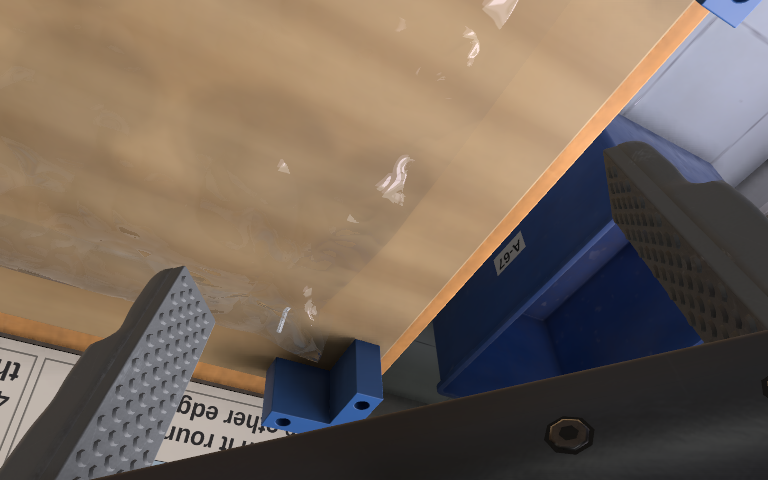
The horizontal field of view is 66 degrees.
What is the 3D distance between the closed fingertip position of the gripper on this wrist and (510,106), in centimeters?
13.9

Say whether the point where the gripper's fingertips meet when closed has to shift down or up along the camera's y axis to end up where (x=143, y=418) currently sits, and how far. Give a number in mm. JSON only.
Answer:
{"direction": "down", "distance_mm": 37}

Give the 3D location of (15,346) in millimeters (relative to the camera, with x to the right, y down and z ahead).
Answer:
(-235, 68, 377)

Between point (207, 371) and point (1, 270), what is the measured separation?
0.496ft

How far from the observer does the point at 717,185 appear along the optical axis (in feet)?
0.369

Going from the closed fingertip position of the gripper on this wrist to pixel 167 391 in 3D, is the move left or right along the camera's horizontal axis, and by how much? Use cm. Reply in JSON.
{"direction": "left", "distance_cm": 5.2}

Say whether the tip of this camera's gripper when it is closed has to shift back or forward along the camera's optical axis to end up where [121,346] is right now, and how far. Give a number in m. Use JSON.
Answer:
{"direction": "back", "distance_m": 0.026}

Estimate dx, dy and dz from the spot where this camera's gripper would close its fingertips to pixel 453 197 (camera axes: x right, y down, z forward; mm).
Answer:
(33, -22, 146)

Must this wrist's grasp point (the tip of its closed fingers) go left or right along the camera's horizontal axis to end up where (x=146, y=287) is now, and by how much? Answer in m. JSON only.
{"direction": "left", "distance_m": 0.064}

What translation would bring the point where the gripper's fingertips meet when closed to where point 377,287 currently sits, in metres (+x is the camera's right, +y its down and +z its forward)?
(-0.006, 0.027, 0.189)

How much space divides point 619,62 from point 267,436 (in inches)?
13.35

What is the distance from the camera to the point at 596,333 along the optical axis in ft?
4.629

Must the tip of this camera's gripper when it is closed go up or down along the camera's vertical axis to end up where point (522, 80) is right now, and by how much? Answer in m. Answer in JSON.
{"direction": "up", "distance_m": 0.070}

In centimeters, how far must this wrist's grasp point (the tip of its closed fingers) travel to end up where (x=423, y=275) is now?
18.6

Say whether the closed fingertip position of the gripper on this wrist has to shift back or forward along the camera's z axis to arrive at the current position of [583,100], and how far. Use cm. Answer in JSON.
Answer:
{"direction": "forward", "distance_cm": 11.2}

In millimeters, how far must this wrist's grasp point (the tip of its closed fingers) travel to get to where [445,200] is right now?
151

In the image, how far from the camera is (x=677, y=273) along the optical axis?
0.110 meters

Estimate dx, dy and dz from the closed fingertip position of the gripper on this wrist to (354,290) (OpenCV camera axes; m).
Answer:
(-0.020, 0.029, 0.189)

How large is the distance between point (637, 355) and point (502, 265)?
387 mm

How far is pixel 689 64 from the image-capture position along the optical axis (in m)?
1.108
